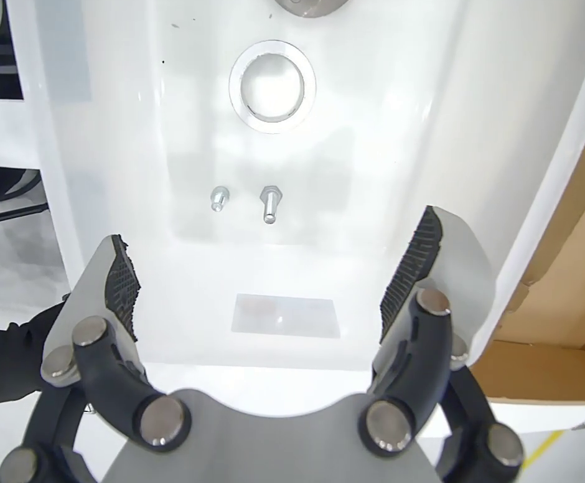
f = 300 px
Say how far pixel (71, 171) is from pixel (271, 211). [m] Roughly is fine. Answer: Around 0.12 meters.
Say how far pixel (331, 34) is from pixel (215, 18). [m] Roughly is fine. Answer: Around 0.07 meters.
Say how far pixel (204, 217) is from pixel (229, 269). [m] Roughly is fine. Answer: Around 0.05 meters.
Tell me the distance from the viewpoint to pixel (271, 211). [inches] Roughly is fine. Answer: Close to 8 inches.
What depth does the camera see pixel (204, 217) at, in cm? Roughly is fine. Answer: The camera is 21 centimeters from pixel (204, 217).
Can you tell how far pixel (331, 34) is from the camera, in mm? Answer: Looks like 160 millimeters.
